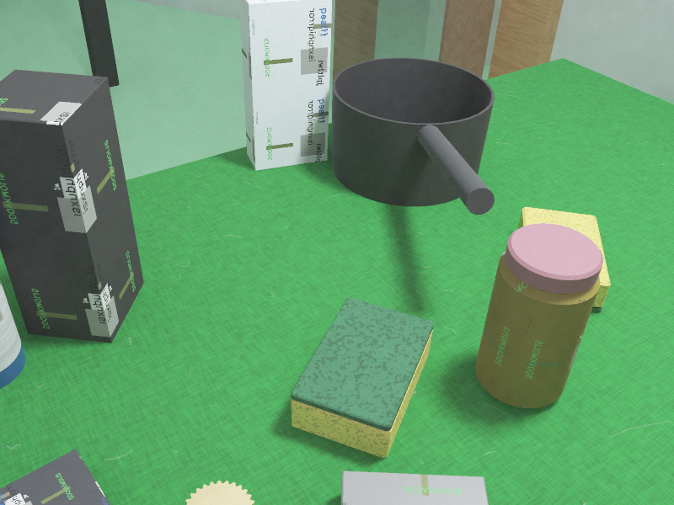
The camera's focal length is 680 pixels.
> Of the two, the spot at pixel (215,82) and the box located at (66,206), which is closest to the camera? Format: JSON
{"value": "box located at (66,206)"}
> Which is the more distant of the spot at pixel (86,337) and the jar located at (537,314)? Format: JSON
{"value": "spot at pixel (86,337)"}
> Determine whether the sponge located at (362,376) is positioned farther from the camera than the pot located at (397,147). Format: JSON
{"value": false}
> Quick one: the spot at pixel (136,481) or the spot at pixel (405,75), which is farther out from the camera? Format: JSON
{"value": "spot at pixel (405,75)"}
